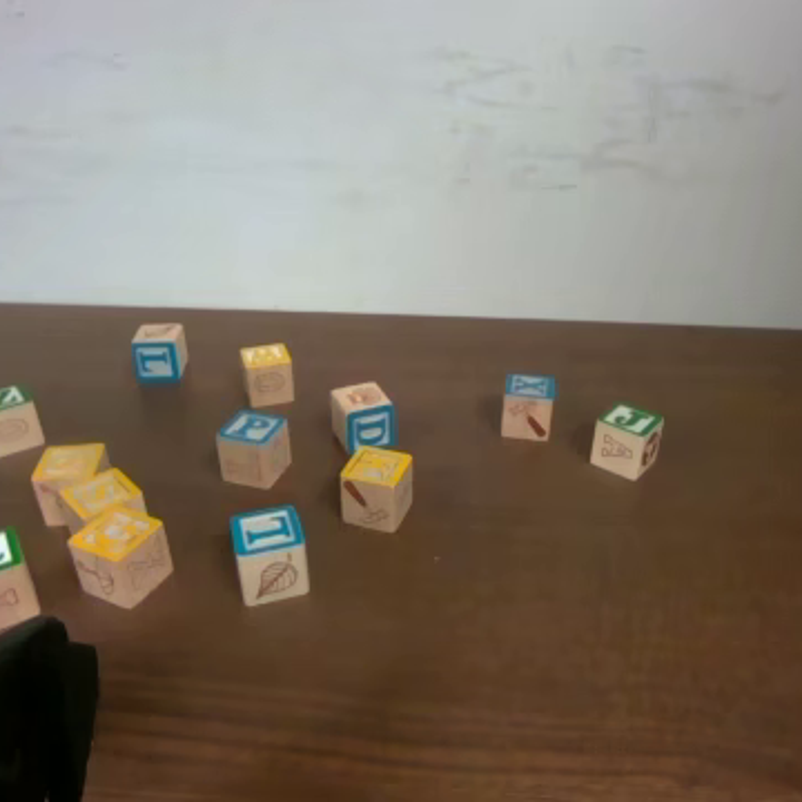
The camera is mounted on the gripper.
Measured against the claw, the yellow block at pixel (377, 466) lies left.
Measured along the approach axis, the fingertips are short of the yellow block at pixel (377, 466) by 25 centimeters.
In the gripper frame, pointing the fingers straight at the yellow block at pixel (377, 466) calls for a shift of 3 centimeters left and 12 centimeters down.
